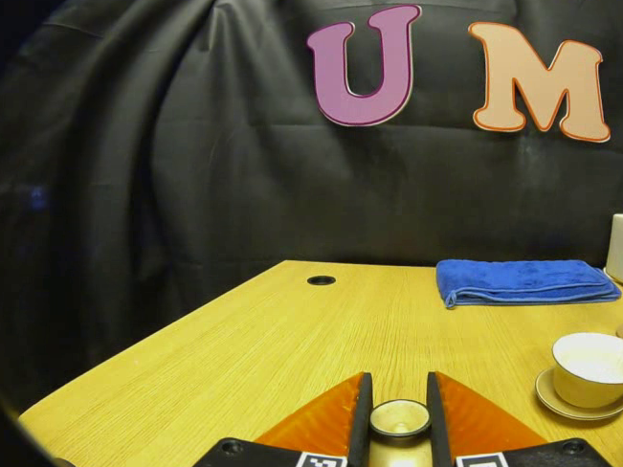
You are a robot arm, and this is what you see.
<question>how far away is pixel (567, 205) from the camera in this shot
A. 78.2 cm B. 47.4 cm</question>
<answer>B</answer>
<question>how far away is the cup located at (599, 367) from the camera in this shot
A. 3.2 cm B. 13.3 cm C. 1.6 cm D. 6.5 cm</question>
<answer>B</answer>
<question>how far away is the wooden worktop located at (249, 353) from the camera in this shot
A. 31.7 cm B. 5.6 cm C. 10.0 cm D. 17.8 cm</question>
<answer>A</answer>
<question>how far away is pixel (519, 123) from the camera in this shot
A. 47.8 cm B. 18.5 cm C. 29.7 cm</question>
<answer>A</answer>
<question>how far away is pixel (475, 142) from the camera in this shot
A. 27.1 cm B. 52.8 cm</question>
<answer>B</answer>
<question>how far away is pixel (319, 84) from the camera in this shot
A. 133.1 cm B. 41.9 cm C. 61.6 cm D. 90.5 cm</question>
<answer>C</answer>
